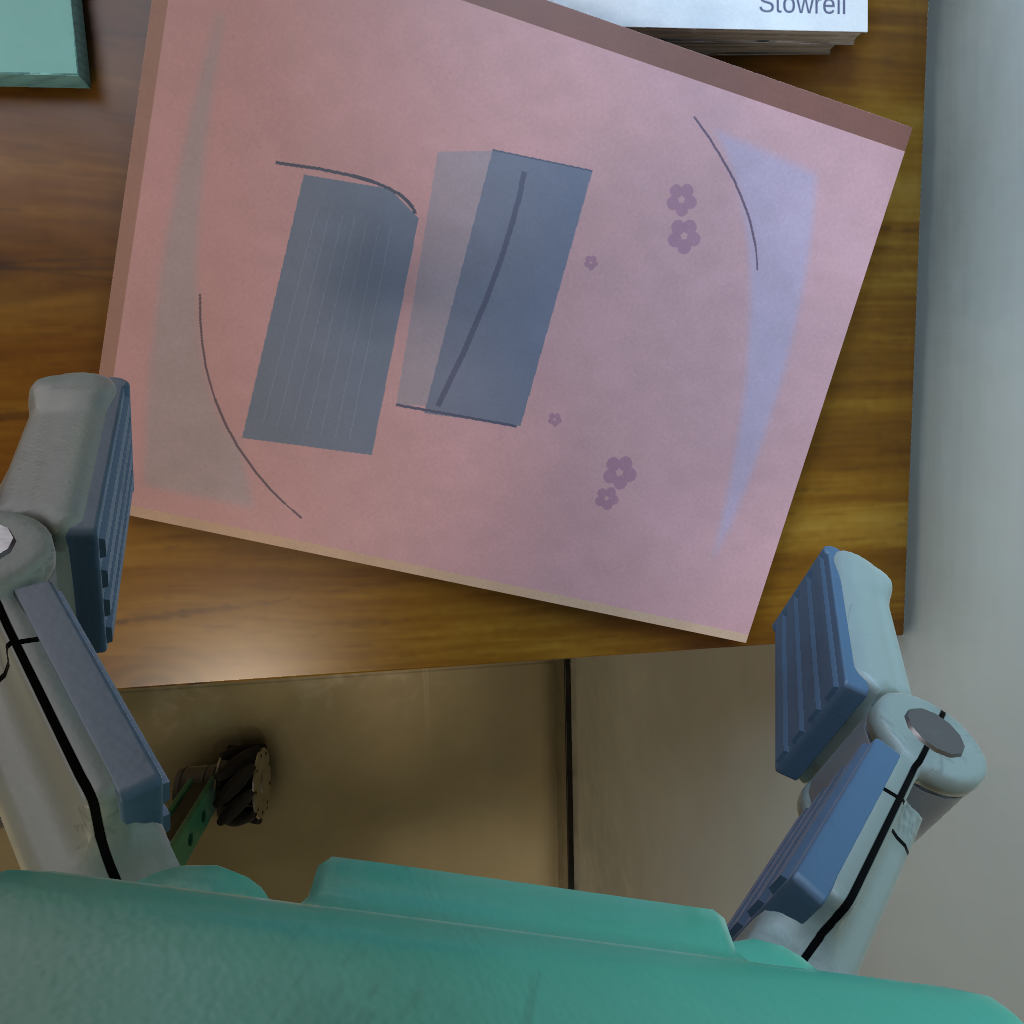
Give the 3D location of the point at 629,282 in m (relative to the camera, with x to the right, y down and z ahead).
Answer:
(0.040, -0.078, 0.227)

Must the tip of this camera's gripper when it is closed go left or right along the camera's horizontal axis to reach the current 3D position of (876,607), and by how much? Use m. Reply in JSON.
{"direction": "right", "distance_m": 0.067}

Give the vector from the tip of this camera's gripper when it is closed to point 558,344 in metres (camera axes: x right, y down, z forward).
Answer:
(0.020, -0.058, 0.102)

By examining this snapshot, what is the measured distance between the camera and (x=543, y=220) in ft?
0.724

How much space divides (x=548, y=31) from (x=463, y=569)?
17.7 centimetres

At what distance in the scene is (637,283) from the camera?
0.747ft

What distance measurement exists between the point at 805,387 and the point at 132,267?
0.754 ft

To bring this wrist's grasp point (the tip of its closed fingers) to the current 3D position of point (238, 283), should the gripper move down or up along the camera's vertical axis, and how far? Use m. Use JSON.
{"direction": "up", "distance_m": 0.074}

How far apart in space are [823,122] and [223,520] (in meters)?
0.243

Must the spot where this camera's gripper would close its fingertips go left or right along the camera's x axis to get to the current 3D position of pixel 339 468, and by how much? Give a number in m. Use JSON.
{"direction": "left", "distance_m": 0.055}

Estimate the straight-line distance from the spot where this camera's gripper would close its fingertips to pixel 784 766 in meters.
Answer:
0.065

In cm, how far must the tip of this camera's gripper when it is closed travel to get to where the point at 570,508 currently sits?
11.7

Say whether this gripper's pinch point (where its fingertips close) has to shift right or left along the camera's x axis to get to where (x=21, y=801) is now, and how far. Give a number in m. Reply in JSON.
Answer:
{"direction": "left", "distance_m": 0.040}

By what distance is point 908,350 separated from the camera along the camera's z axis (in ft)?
0.870

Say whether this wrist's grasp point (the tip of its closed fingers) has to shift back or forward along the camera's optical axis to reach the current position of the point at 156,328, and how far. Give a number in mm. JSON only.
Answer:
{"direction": "forward", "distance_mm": 87}

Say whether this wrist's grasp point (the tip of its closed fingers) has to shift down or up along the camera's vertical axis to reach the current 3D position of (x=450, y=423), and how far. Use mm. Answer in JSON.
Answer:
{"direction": "up", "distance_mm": 31}

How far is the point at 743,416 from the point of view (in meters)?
0.241

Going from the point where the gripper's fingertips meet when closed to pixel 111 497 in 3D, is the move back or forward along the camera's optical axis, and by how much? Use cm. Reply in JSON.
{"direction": "back", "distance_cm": 3.7}

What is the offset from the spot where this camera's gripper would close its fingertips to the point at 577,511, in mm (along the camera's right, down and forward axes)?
(28, -1, 114)

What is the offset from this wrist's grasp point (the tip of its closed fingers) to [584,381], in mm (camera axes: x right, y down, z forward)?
(29, -46, 105)
